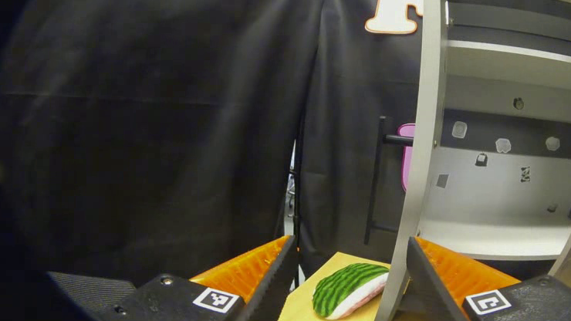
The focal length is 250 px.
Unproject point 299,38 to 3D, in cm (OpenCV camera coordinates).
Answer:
(2.3, -46.1, 73.8)

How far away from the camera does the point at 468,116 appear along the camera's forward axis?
518mm

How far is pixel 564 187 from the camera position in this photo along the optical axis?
1.140 ft

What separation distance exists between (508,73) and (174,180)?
873 mm

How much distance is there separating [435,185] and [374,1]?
697 mm

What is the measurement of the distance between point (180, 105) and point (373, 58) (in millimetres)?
572

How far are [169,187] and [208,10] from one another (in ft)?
1.678

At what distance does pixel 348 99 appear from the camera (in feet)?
2.431

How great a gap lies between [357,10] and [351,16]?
0.107ft

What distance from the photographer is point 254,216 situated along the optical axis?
79.9 cm

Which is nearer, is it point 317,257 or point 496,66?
point 496,66

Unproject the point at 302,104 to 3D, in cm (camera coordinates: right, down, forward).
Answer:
(5.6, -21.8, 83.3)

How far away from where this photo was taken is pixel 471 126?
1.701ft

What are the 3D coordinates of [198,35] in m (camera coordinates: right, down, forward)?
(-0.244, -0.335, 0.524)

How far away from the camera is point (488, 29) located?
16.23 inches

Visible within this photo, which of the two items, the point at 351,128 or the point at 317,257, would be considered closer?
the point at 351,128

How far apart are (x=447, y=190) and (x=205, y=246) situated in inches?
28.93

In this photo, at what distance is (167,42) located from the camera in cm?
47.9

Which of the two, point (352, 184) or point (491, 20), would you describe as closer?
point (491, 20)

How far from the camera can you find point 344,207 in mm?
844

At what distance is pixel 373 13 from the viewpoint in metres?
0.615
